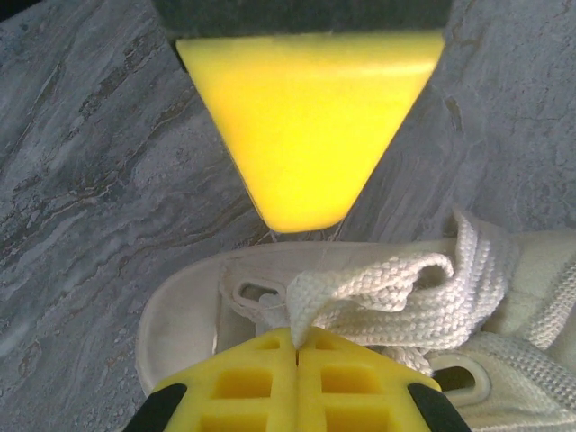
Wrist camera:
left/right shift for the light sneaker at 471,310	Right by 40 millimetres.
